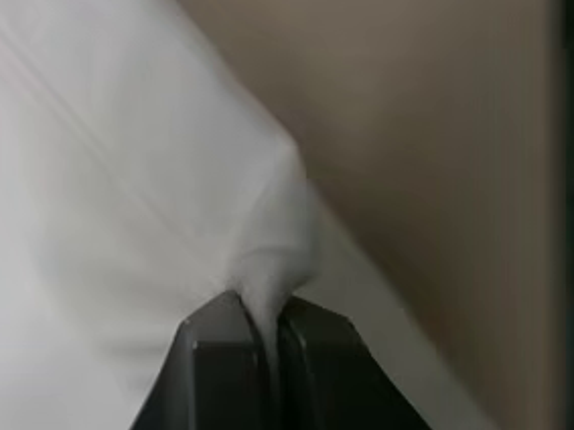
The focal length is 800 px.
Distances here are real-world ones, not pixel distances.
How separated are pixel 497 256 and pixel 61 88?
0.063m

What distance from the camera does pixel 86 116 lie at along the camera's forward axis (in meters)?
0.102

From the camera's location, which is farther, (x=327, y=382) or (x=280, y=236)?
(x=280, y=236)

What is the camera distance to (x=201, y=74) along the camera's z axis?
0.103 metres

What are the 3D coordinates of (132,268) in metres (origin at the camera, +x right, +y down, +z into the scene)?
(-0.020, 0.007, 0.101)

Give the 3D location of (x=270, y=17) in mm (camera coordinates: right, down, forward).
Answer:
(-2, -26, 110)

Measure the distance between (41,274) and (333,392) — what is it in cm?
5.3

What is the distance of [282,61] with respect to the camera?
0.109 meters

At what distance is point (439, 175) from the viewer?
0.375ft

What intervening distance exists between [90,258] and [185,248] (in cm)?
1.4

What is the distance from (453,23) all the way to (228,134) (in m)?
0.039

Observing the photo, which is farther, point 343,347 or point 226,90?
point 226,90

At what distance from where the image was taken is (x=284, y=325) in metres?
0.082

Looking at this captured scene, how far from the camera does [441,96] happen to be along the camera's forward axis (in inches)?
4.57

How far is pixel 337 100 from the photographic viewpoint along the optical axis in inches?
4.37

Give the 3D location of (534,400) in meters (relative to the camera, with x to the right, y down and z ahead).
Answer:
(0.034, 0.026, 0.113)

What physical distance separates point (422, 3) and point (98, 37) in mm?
46

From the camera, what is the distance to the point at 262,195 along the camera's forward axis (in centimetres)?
10.0

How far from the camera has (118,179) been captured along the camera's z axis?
10.1cm
